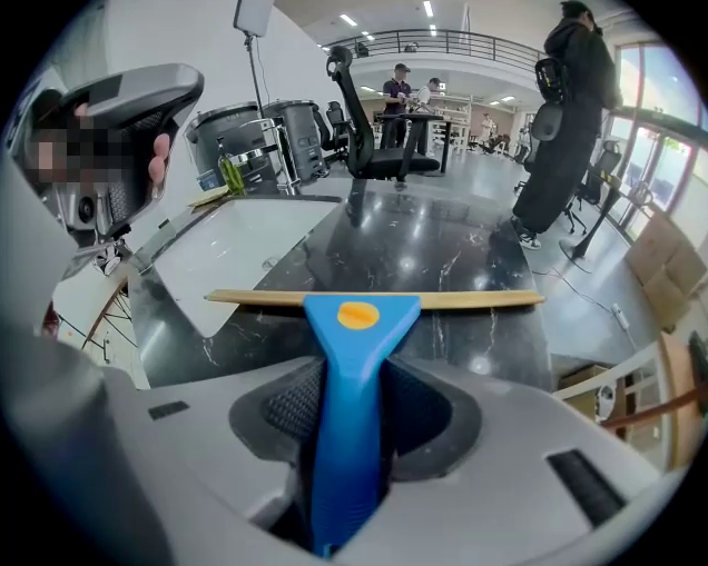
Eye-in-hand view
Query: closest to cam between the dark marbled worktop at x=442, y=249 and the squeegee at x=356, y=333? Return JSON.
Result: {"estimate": "squeegee"}
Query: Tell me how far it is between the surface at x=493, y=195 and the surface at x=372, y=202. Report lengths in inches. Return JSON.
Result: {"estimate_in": 89.4}
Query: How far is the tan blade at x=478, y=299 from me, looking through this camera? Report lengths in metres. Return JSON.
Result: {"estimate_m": 0.118}
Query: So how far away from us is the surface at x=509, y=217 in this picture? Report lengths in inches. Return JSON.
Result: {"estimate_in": 8.2}
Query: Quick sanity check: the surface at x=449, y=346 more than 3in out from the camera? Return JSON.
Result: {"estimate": true}
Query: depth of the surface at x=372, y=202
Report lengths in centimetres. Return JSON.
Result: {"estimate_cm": 26.4}
